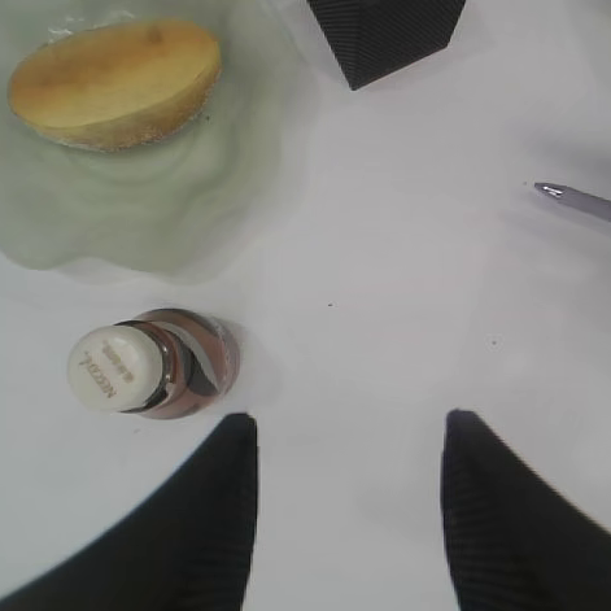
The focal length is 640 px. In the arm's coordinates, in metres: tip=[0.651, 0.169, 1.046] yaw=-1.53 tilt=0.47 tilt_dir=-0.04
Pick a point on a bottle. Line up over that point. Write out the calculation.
Bottle: pixel (147, 367)
Where the gripper would land: (326, 385)
Error right in the image ≈ -0.070 m
Error up in the image ≈ 0.014 m
Image right, in the arm's axes = (cos(yaw), sin(yaw)) = (cos(-1.53), sin(-1.53)) = (0.041, -0.999)
Image up, in the arm's axes = (-sin(yaw), cos(yaw)) = (0.999, 0.041)
Move = error right · image right + error up · image up = -0.070 · (0.041, -0.999) + 0.014 · (0.999, 0.041) = (0.011, 0.071) m
New position = tip + move = (0.651, 0.169) + (0.011, 0.071) = (0.662, 0.240) m
Distance to move = √(0.011² + 0.071²) = 0.072 m
Lined up already (within 0.02 m)? 0.072 ≥ 0.02, so no
